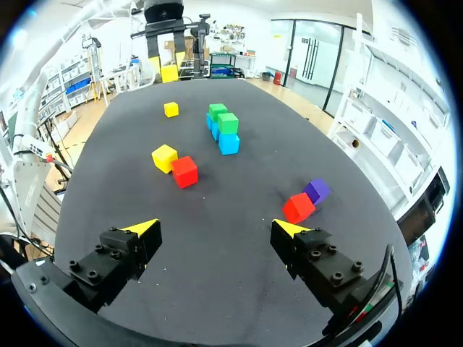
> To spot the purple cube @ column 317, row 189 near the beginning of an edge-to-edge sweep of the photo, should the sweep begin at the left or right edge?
Right
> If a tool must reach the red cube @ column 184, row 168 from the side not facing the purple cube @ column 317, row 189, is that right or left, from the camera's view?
Left
